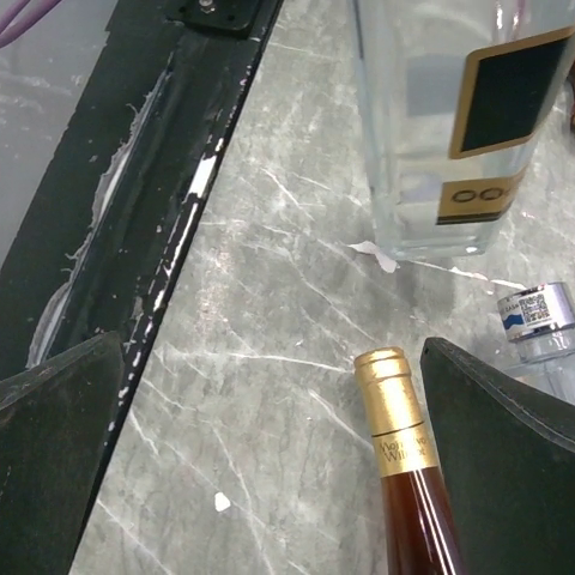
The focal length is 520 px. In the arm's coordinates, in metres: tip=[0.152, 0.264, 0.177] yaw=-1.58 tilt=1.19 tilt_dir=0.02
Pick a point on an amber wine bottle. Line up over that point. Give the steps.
Amber wine bottle: at (412, 503)
Going straight down, the gripper lands at: (305, 405)
Offset right in the picture ≈ 0.053 m
Offset up in the picture ≈ -0.051 m
Picture right, in the arm's axes = (cos(yaw), sin(yaw)) = (cos(-1.58), sin(-1.58)) = (-0.009, -1.000)
Picture up, in the arm's axes = (-sin(yaw), cos(yaw)) = (1.000, -0.009)
Move = offset right × picture right + offset up × picture up = 0.053 × (-0.009, -1.000) + (-0.051) × (1.000, -0.009) = (-0.051, -0.053) m
Goal = tip + move = (0.152, 0.264) + (-0.051, -0.053) = (0.101, 0.211) m
Distance to move = √((-0.051)² + (-0.053)²) = 0.074 m
Lined up before moving (within 0.02 m)? 0.074 ≥ 0.02, so no
